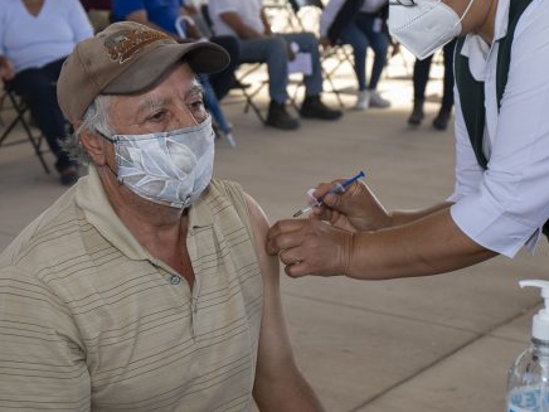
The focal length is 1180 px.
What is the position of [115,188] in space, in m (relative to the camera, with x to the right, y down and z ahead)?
(-0.30, -0.03, 2.19)

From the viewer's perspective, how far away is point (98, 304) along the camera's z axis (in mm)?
1960

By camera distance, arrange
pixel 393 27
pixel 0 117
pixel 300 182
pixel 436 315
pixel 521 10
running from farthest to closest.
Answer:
pixel 0 117 → pixel 300 182 → pixel 436 315 → pixel 393 27 → pixel 521 10

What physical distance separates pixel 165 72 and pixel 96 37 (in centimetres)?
14

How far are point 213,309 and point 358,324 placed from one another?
2.46 metres

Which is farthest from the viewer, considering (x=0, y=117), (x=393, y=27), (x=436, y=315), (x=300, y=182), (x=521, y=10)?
(x=0, y=117)

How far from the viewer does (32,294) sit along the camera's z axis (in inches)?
75.2

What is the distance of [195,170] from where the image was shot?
2.15 m

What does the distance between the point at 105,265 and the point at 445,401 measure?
2022 mm

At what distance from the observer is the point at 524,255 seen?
5409 millimetres

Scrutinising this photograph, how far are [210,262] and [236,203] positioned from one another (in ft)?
0.58

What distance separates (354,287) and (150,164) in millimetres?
2921

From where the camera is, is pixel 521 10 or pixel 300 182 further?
pixel 300 182

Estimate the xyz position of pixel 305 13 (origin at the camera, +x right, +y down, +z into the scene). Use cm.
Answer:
(37, -231, 1412)

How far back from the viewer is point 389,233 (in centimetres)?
203

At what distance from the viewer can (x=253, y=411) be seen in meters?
3.79

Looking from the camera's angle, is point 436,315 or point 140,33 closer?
point 140,33

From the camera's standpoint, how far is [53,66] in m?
7.17

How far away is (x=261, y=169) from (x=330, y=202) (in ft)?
16.6

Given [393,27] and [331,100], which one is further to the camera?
[331,100]

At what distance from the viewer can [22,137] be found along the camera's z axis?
8.68 m

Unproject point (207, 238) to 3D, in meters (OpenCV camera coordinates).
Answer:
(-0.12, 0.06, 2.17)

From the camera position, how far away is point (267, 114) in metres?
9.26
